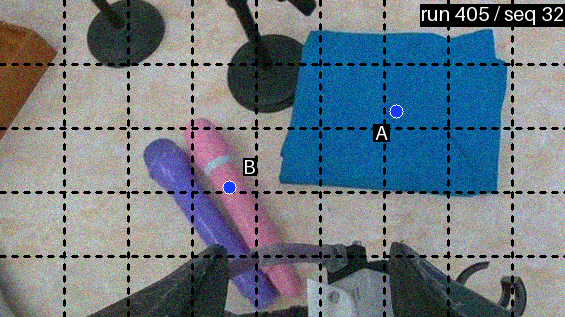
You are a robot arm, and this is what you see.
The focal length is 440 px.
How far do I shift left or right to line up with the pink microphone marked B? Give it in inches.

left by 3.7 inches

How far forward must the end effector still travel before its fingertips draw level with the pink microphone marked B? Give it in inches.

9.3 inches

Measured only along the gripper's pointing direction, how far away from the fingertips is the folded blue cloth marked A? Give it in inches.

12.5 inches

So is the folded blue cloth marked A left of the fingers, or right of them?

right

